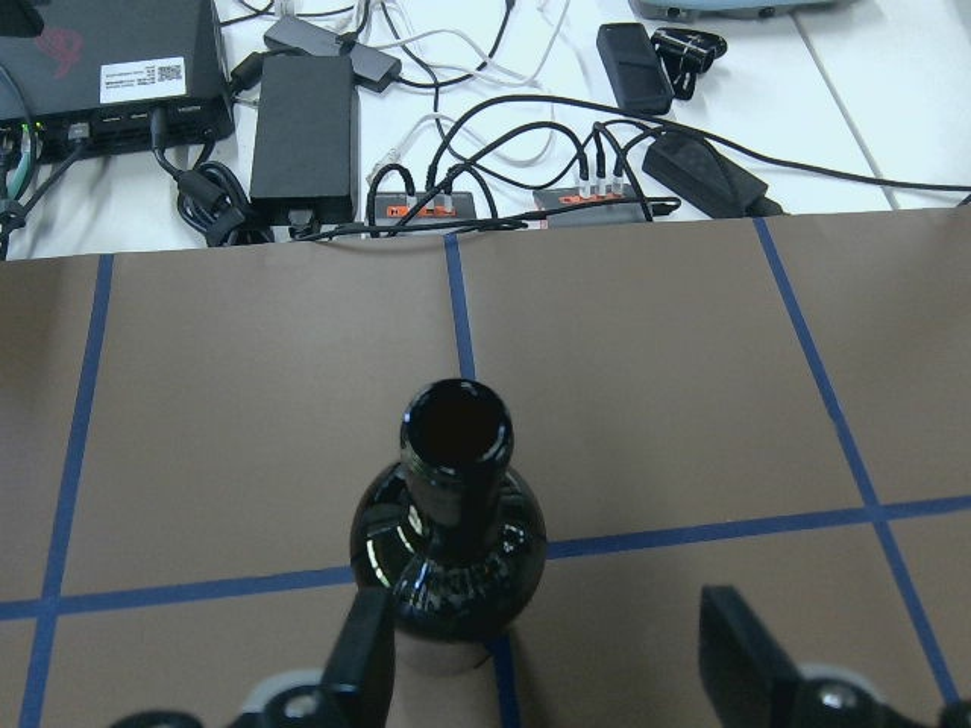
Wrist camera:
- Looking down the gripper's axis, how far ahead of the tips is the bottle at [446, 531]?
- 4.4 cm forward.
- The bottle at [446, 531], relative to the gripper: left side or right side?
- Should be left.
